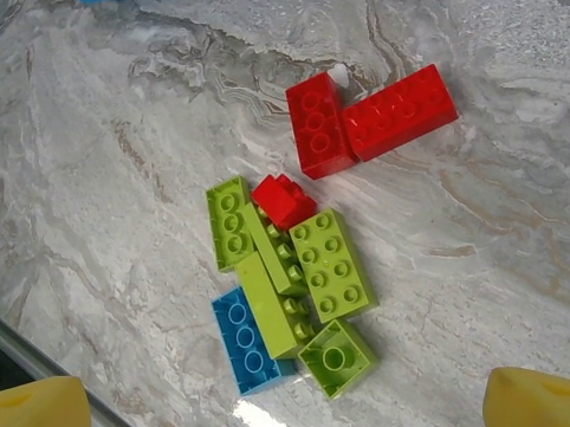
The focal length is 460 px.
**Question:** Sweeping your eyes across this photo in one direction, from which side, right or left, should you start so that the small red studded plastic brick at column 277, row 195 is seen before the red lego at column 416, row 105?
**Answer:** left

**Question:** A horizontal line sweeps up the photo from the bottom edge. Which of the red lego at column 416, row 105 or the small red studded plastic brick at column 277, row 195 does it touch first?
**Answer:** the small red studded plastic brick

**Question:** Of two statements, 'the red lego at column 416, row 105 is left of the centre' and 'the red lego at column 416, row 105 is right of the centre', which is false, the second or the first?
**Answer:** the first

